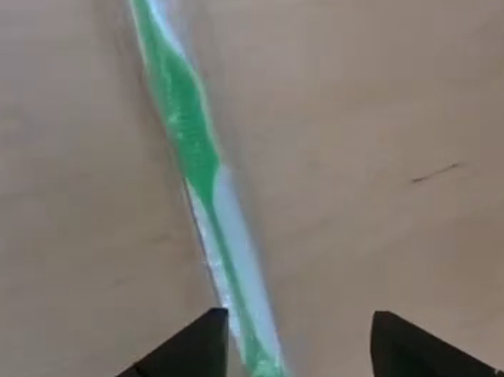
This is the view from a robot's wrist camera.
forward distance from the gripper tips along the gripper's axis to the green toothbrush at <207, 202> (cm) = 3
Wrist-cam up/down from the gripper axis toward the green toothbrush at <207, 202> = up
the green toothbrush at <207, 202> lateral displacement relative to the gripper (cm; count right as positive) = -2
